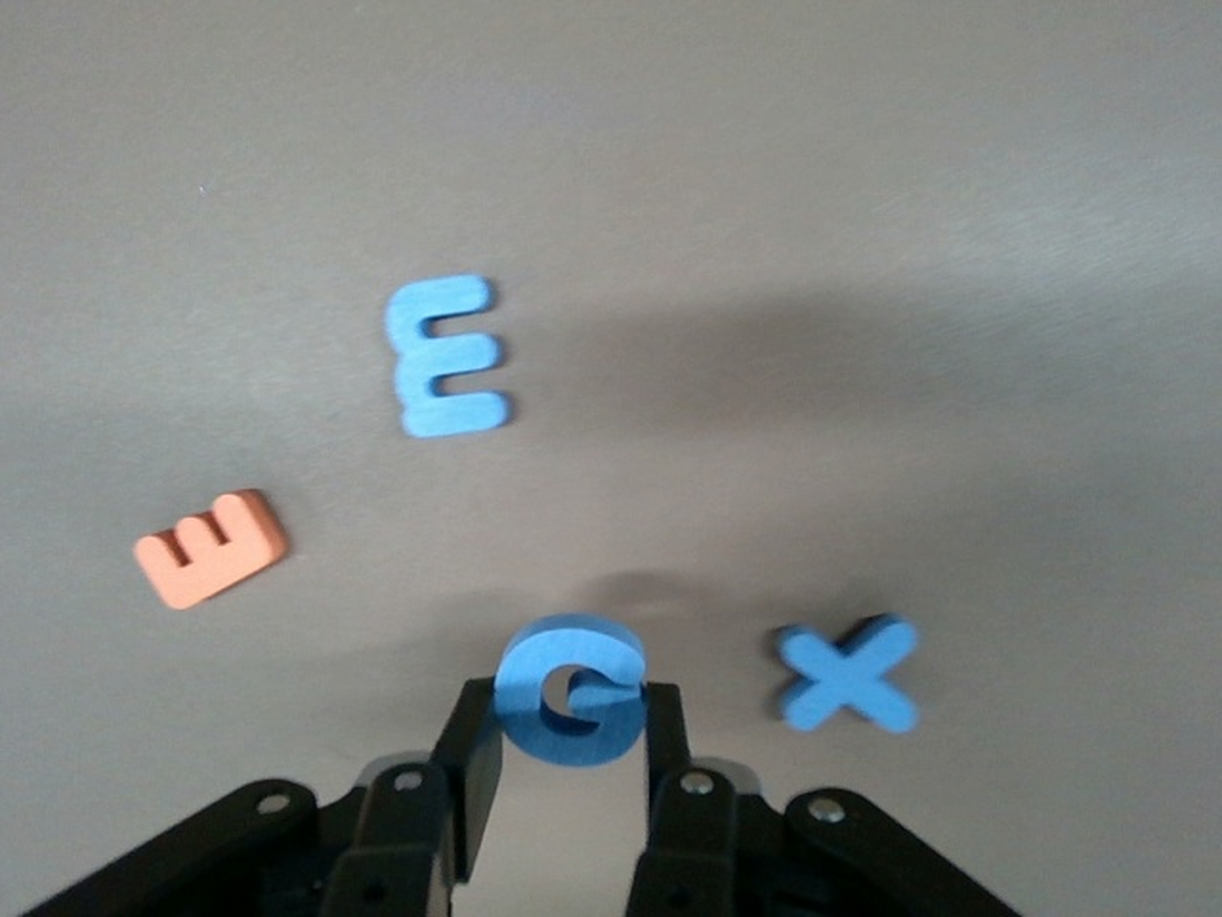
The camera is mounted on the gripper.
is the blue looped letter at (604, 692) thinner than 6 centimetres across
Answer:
Yes
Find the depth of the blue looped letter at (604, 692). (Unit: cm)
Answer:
15.3
